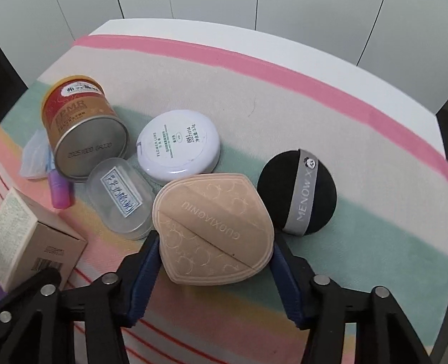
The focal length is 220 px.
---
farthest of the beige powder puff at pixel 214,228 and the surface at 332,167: the surface at 332,167
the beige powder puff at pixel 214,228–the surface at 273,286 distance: 5.1 cm
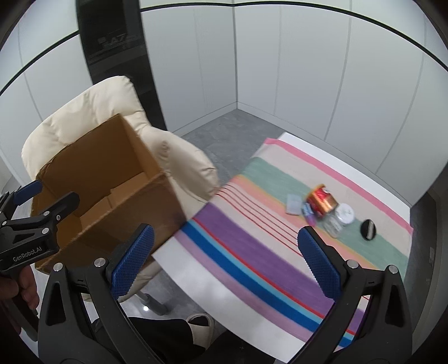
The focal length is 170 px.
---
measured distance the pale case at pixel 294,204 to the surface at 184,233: 24.4 cm
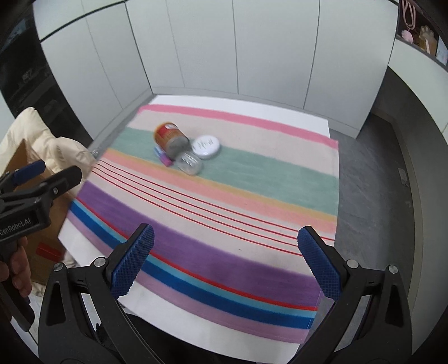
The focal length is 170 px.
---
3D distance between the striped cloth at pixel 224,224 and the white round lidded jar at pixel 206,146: 15.7 cm
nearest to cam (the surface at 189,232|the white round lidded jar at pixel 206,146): the surface at 189,232
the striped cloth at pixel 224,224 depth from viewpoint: 26.6 cm
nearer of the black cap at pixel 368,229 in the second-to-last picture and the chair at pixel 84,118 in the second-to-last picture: the black cap
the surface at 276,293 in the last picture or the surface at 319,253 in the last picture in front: the surface at 319,253 in the last picture
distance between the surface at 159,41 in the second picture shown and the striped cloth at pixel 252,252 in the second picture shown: 116.9 cm
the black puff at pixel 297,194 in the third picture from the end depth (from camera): 12.3 cm
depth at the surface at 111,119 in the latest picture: 114.5 cm
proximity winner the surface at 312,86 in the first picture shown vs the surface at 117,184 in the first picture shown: the surface at 117,184 in the first picture shown
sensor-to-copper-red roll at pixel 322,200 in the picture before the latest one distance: 31.9 cm
